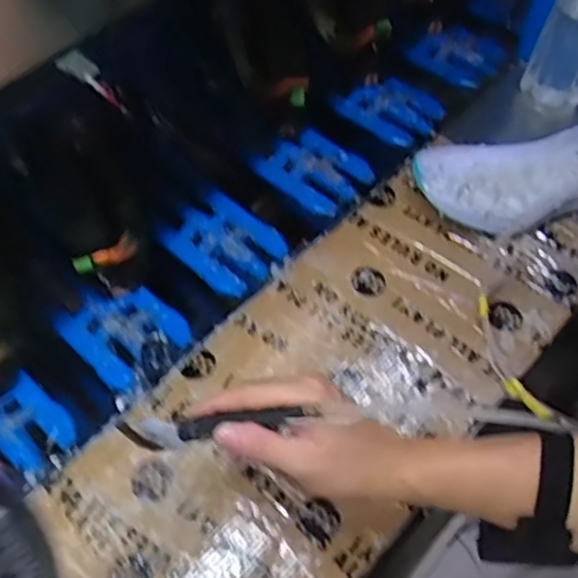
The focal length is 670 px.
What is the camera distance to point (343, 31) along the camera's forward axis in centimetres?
85.2

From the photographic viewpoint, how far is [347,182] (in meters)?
0.77

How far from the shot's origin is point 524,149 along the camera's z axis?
704mm

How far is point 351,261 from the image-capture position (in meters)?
0.67

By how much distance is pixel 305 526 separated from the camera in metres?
0.54

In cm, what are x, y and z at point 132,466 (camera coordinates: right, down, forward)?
(-13.0, 14.8, 56.7)

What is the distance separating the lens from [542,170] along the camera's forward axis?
2.298 ft

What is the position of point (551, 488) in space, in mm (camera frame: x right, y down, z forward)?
(176, 134, 442)

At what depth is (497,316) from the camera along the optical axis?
2.086 ft

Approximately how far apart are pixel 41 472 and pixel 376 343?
31.6 cm

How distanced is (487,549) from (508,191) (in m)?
0.36

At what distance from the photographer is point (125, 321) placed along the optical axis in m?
0.68

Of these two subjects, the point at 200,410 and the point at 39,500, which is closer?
the point at 200,410

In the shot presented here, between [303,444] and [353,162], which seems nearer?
[303,444]

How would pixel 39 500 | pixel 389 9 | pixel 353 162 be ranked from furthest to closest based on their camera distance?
pixel 389 9 → pixel 353 162 → pixel 39 500

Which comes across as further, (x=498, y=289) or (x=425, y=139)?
(x=425, y=139)

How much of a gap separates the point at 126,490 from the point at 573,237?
0.49 metres

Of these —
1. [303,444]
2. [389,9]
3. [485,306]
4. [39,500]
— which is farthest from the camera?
[389,9]

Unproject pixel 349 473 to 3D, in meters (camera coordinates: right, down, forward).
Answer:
(0.040, 0.122, 0.441)

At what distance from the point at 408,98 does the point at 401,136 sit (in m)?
0.08

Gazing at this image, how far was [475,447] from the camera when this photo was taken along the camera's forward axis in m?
0.45

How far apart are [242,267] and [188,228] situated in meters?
0.08

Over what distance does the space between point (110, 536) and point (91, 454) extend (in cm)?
7.1
